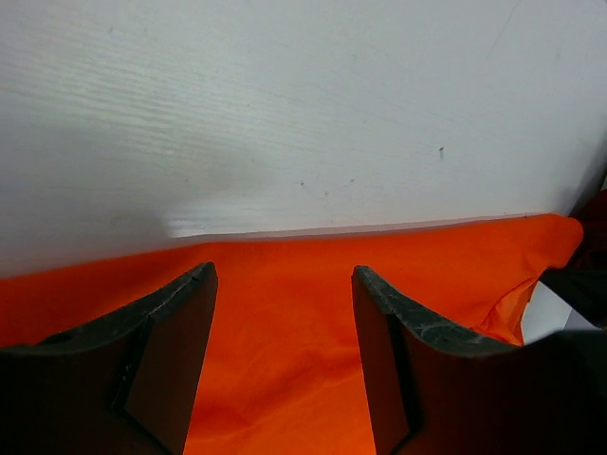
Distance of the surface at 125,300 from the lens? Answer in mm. roughly 153 millimetres
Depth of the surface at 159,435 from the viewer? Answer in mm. roughly 91 millimetres
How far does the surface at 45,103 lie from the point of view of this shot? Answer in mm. roughly 120 millimetres
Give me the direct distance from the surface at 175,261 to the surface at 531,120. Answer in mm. roughly 342 millimetres
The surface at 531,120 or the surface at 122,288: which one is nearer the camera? the surface at 122,288
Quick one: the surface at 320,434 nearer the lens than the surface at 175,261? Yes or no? no
